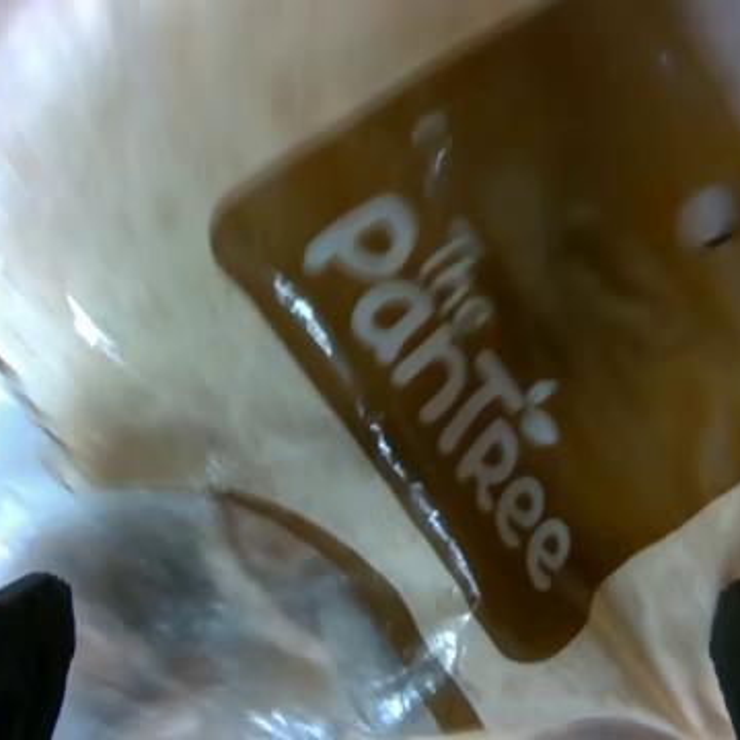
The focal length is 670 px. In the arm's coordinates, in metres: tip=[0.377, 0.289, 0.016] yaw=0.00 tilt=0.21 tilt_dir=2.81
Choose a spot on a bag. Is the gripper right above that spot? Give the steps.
Bag: at (360, 412)
Spot straight below the gripper: (414, 548)
Offset right in the picture ≈ -0.009 m
Offset up in the picture ≈ 0.023 m
Picture right, in the arm's axes = (cos(yaw), sin(yaw)) = (cos(0.00), sin(0.00)) = (1.000, 0.000)
Picture up, in the arm's axes = (-sin(yaw), cos(yaw)) = (0.000, 1.000)
Move = offset right * picture right + offset up * picture up = -0.009 * (1.000, 0.000) + 0.023 * (0.000, 1.000) = (-0.009, 0.023) m
New position = tip + move = (0.377, 0.289) + (-0.009, 0.023) = (0.368, 0.312) m
Length of the move = sqrt((-0.009)^2 + 0.023^2) = 0.025 m
Lined up (within 0.02 m)? 0.025 >= 0.02, so no
